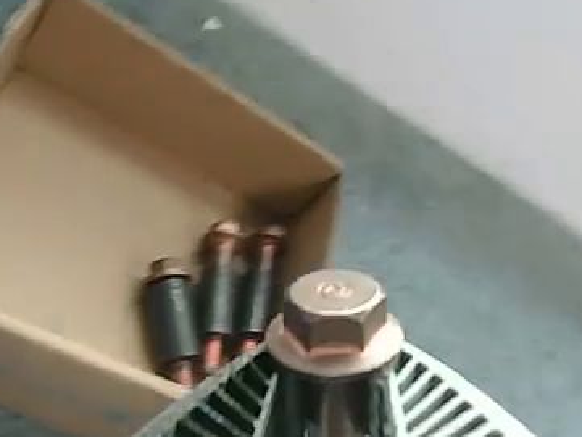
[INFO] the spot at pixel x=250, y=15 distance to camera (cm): 47.3
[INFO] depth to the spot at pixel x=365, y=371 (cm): 11.1
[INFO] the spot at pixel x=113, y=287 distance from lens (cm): 31.0
